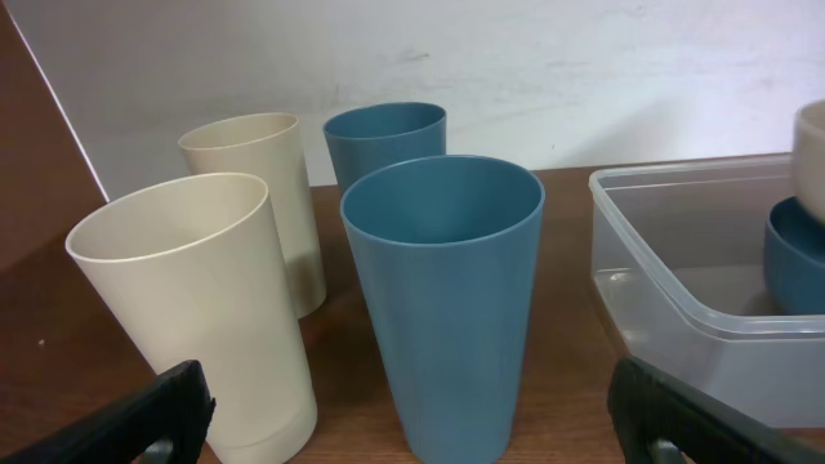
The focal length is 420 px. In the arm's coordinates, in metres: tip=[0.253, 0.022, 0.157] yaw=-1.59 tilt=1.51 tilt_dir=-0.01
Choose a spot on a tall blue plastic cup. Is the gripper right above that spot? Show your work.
Tall blue plastic cup: pixel (442, 212)
Spot straight below the gripper: below the picture
Offset right in the picture ≈ 0.014 m
Offset up in the picture ≈ 0.148 m
Picture right, in the arm's axes = (cos(yaw), sin(yaw)) = (cos(-1.59), sin(-1.59)) = (-0.019, -1.000)
Picture up, in the arm's axes = (-sin(yaw), cos(yaw)) = (1.000, -0.019)
Move = offset right × picture right + offset up × picture up = 0.014 × (-0.019, -1.000) + 0.148 × (1.000, -0.019) = (0.148, -0.017) m
Target = tip + move = (0.253, 0.022) + (0.148, -0.017) = (0.401, 0.005) m
Length of the move = √(0.148² + (-0.017)²) = 0.149 m
Lined up (within 0.02 m)? 0.149 ≥ 0.02, so no
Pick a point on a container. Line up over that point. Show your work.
Container: pixel (679, 213)
Spot straight below the gripper: below the picture
Offset right in the picture ≈ 0.219 m
Offset up in the picture ≈ 0.250 m
Picture right, in the arm's axes = (cos(yaw), sin(yaw)) = (cos(-1.59), sin(-1.59)) = (-0.019, -1.000)
Picture up, in the arm's axes = (-sin(yaw), cos(yaw)) = (1.000, -0.019)
Move = offset right × picture right + offset up × picture up = 0.219 × (-0.019, -1.000) + 0.250 × (1.000, -0.019) = (0.246, -0.224) m
Target = tip + move = (0.253, 0.022) + (0.246, -0.224) = (0.499, -0.202) m
Length of the move = √(0.246² + (-0.224)²) = 0.333 m
Already lined up (within 0.02 m)? 0.333 ≥ 0.02, so no
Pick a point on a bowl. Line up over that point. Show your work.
Bowl: pixel (794, 231)
Spot straight below the gripper: below the picture
Offset right in the picture ≈ 0.261 m
Offset up in the picture ≈ 0.188 m
Picture right, in the arm's axes = (cos(yaw), sin(yaw)) = (cos(-1.59), sin(-1.59)) = (-0.019, -1.000)
Picture up, in the arm's axes = (-sin(yaw), cos(yaw)) = (1.000, -0.019)
Move = offset right × picture right + offset up × picture up = 0.261 × (-0.019, -1.000) + 0.188 × (1.000, -0.019) = (0.183, -0.265) m
Target = tip + move = (0.253, 0.022) + (0.183, -0.265) = (0.436, -0.243) m
Length of the move = √(0.183² + (-0.265)²) = 0.322 m
Already lined up (within 0.02 m)? 0.322 ≥ 0.02, so no
